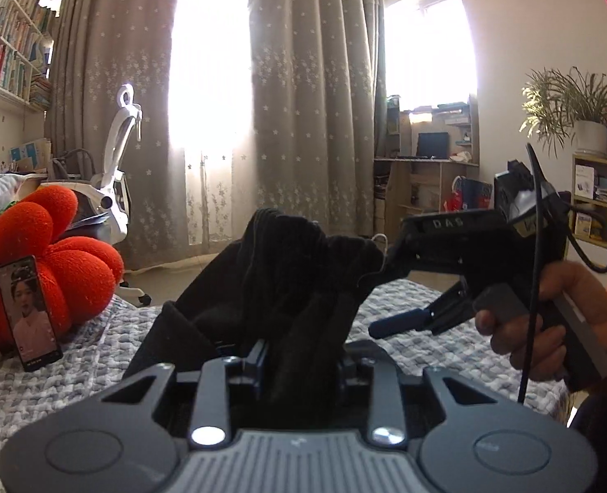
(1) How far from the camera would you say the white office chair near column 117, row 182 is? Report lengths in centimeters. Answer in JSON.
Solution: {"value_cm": 129}
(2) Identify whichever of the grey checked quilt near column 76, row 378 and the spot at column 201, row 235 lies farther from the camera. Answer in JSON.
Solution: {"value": "spot at column 201, row 235"}
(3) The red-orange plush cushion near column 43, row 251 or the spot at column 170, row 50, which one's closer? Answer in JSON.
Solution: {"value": "red-orange plush cushion near column 43, row 251"}
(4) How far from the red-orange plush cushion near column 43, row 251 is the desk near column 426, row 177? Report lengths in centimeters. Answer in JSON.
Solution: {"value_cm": 255}
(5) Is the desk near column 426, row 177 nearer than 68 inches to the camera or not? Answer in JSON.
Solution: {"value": false}
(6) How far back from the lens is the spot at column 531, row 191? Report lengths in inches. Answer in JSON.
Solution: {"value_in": 7}
